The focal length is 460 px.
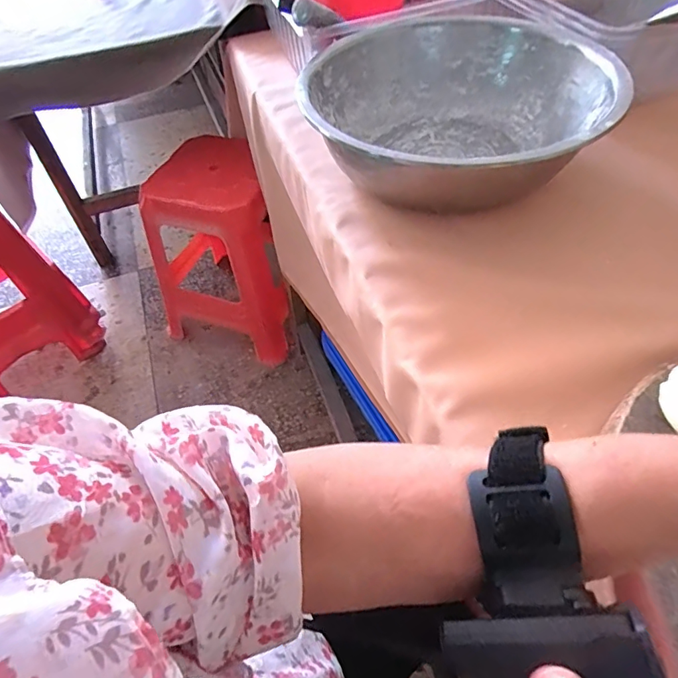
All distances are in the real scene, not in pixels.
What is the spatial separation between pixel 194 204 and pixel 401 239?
613 millimetres

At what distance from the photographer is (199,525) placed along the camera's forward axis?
7.22 inches

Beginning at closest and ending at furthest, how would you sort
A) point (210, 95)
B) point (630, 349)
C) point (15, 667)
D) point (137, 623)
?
point (15, 667), point (137, 623), point (630, 349), point (210, 95)

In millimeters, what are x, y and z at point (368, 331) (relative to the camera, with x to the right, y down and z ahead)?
(29, -8, 478)

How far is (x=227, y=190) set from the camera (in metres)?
0.989

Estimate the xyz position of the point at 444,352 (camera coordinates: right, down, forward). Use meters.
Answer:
(0.092, 0.011, 0.415)

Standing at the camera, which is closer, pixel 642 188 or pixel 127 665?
pixel 127 665

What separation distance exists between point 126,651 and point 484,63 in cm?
73.0

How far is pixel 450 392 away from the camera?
0.391 metres

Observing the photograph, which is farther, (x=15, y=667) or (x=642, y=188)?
(x=642, y=188)

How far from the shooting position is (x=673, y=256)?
18.75 inches

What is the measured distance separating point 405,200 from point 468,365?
21.3 cm

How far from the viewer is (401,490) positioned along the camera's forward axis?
0.666ft

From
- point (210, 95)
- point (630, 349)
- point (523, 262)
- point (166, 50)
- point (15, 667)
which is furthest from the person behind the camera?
point (210, 95)

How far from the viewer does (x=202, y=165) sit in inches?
39.35

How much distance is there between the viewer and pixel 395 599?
225mm

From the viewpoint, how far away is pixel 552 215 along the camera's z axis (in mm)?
507

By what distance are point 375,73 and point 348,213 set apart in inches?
9.34

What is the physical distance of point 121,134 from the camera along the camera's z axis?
202.9 centimetres

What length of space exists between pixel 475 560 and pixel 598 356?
27.3 centimetres

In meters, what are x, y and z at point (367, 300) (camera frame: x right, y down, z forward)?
(0.028, -0.039, 0.463)

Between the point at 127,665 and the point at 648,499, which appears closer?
the point at 127,665

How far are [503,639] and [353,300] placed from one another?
0.350m
